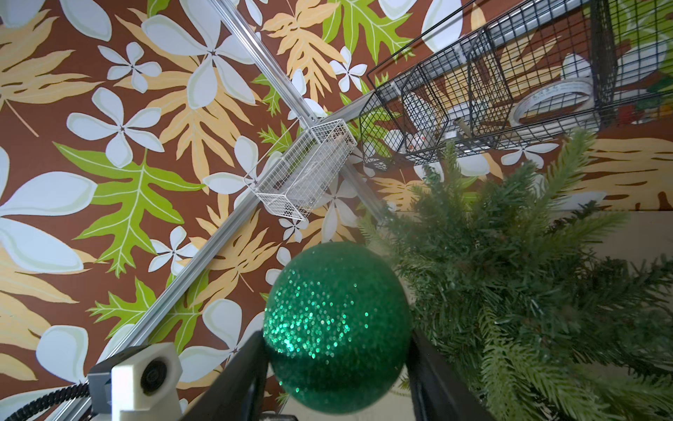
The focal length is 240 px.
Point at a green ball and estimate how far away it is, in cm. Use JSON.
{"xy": [337, 318], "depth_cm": 7.7}
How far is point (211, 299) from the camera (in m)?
0.582
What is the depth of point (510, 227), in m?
0.191
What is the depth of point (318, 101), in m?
0.681
